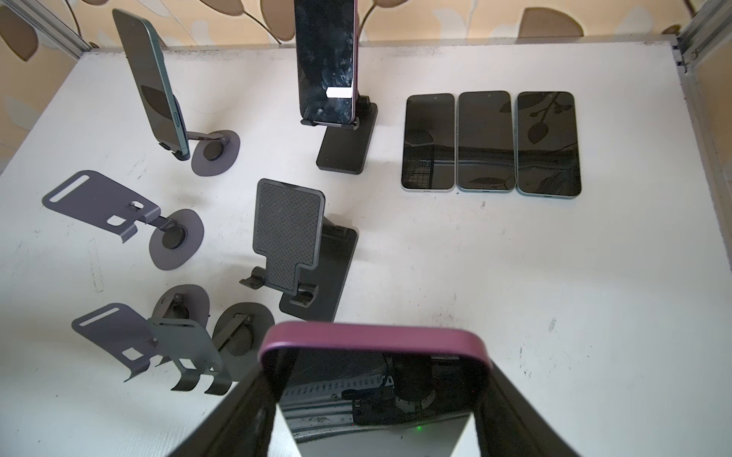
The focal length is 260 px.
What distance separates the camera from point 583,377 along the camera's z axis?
25.2 cm

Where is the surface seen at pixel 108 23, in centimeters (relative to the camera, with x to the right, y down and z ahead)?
(-56.9, -39.5, 54.7)

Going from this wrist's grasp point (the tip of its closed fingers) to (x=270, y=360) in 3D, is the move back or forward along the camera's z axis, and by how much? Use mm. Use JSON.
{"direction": "back", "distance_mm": 18}

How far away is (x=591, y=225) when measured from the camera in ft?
0.975

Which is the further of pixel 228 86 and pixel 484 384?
pixel 228 86

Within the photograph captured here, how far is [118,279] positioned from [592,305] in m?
0.605

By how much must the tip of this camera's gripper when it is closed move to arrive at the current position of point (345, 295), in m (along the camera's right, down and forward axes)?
(-0.035, 0.034, 0.218)

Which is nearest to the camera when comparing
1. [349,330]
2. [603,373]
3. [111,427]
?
[349,330]

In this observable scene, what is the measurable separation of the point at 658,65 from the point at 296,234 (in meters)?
0.523

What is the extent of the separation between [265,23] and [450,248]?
51.4cm

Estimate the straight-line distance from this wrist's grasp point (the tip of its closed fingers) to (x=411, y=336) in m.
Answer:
0.031

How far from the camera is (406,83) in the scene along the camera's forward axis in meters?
0.408

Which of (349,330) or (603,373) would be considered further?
(603,373)

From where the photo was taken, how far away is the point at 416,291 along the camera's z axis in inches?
11.87

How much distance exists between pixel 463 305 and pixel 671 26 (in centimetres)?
49.8

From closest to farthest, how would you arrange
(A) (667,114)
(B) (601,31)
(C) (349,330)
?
(C) (349,330) → (A) (667,114) → (B) (601,31)

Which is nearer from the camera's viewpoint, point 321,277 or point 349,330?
point 349,330

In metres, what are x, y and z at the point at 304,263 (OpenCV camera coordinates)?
(-0.065, 0.036, 0.234)

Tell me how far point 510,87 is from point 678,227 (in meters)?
0.254

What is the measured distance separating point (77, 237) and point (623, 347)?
738 mm

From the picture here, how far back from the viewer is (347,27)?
271 millimetres

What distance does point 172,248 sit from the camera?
366mm

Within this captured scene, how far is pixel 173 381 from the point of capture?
1.018 ft

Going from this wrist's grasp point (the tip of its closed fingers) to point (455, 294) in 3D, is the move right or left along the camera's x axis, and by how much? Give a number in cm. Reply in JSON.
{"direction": "right", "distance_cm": 9.2}

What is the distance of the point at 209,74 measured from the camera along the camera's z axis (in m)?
0.490

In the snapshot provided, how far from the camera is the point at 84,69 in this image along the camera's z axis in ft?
1.833

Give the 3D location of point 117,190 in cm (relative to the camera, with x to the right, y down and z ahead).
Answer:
(-29.9, -3.3, 29.6)
